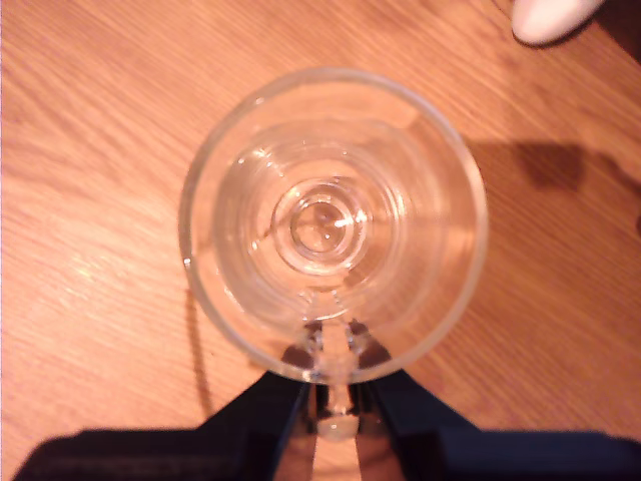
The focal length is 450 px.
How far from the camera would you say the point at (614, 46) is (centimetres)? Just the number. 22.2
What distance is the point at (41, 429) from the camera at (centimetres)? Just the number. 19.6
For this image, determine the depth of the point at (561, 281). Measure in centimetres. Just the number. 22.0
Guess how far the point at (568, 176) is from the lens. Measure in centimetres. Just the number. 22.0
